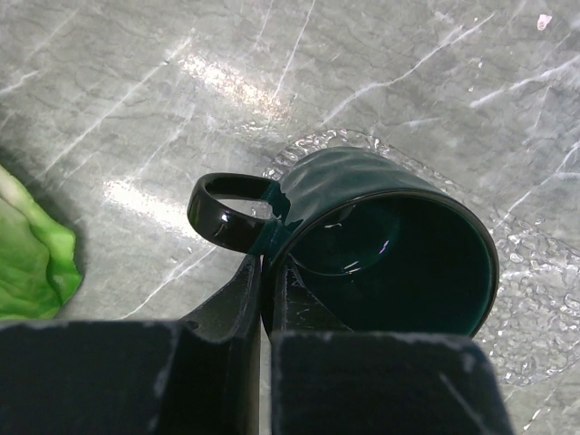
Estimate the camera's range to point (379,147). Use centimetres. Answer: 23.6 centimetres
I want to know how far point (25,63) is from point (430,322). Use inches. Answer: 10.4 inches
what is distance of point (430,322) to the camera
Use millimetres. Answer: 156 millimetres
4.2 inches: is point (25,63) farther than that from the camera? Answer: yes
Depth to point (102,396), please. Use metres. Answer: 0.030 metres
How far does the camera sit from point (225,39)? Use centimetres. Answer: 21.4 centimetres
